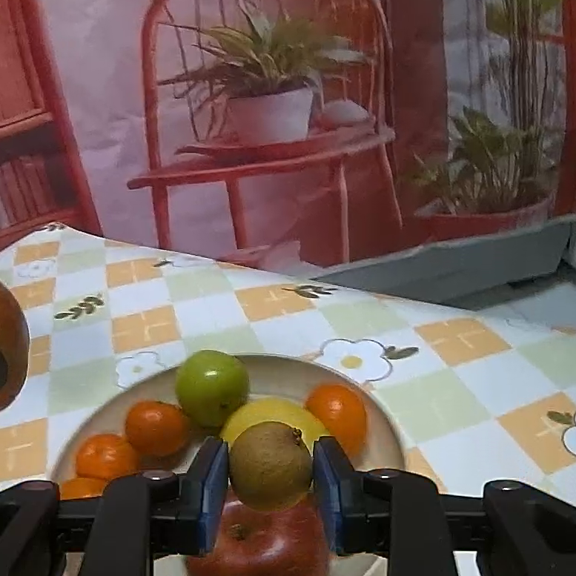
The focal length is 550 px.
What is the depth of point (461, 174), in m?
1.005
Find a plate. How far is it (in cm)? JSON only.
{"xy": [394, 434], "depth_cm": 28.7}
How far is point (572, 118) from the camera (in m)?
0.979
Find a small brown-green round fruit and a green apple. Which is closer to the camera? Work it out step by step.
Small brown-green round fruit: pixel (271, 465), depth ≈ 12.9 cm
Green apple: pixel (212, 386), depth ≈ 32.2 cm
Depths: 12.9 < 32.2
Closer: small brown-green round fruit
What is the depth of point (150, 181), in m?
0.881
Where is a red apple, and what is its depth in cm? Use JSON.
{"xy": [259, 548], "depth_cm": 20.4}
